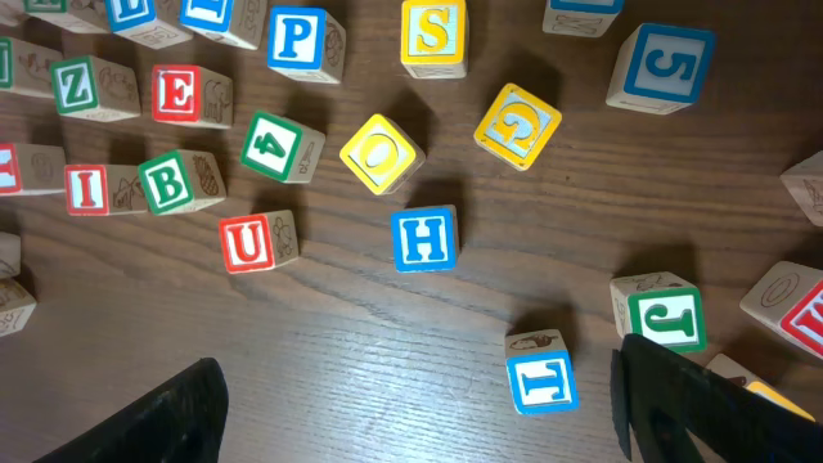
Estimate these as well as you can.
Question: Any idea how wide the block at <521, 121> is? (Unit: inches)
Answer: 1.2

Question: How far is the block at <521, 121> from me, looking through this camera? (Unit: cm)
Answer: 19.1

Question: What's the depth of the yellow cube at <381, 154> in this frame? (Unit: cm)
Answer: 20.6

